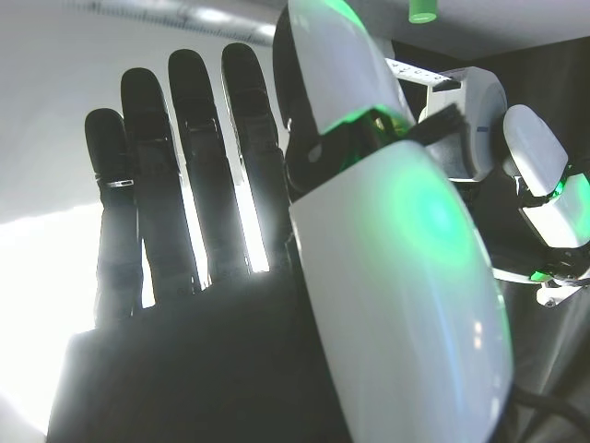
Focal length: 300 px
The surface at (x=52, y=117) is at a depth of 11 inches.
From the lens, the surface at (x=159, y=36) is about 12 inches away.
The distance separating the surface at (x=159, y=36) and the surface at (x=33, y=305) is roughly 13 inches.
